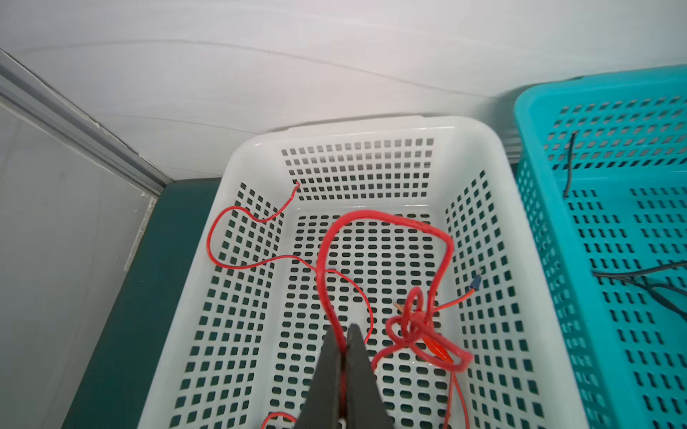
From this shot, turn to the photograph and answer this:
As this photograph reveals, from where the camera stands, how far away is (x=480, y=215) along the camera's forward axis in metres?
0.209

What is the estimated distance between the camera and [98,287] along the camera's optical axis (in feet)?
1.138

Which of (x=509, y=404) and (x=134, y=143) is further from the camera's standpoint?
(x=134, y=143)

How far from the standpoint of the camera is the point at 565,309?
0.570 ft

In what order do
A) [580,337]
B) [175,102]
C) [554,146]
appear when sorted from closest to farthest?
[580,337] → [554,146] → [175,102]

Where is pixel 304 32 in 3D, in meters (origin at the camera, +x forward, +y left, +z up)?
(0.212, 0.030, 0.143)

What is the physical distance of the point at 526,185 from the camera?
0.219 meters

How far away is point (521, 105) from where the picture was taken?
0.715ft

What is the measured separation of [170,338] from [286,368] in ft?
0.385

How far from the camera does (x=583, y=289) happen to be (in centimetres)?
14.8

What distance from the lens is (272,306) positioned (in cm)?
27.4

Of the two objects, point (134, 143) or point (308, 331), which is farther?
point (134, 143)

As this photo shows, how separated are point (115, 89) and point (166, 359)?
0.286 meters

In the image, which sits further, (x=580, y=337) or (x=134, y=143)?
(x=134, y=143)

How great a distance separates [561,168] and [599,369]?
218 mm

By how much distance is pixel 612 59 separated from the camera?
0.214 metres

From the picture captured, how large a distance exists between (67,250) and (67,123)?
153 mm

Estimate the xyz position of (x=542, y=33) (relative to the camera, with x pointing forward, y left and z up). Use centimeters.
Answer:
(20.0, -17.0, 13.4)

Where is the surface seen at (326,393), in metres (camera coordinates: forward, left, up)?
(0.062, 0.003, -0.045)

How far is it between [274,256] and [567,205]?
34.2 centimetres

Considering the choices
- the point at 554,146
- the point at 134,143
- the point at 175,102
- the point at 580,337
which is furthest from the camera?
the point at 134,143

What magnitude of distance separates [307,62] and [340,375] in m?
0.244

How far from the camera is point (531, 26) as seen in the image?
0.645 feet
